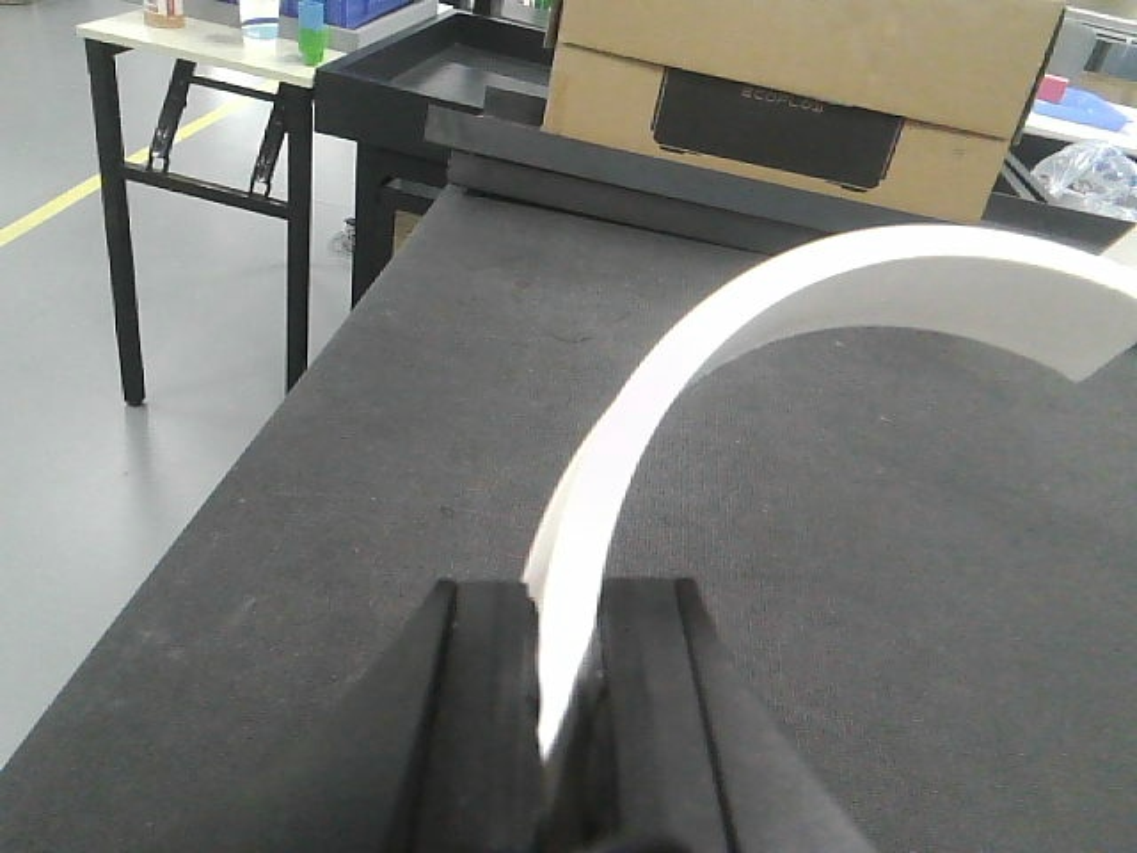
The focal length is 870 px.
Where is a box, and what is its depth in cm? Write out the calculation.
Location: (878, 102)
Endpoints: (548, 110), (1025, 110)
Span in the image = 1025 - 548 = 477 px
True span ≈ 48.4 cm
Distance from the camera = focal length * true span / span in the image = 870 * 48.4 / 477 = 88.3 cm
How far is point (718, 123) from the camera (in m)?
0.935
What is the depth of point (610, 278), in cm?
86.2
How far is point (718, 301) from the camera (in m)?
0.155
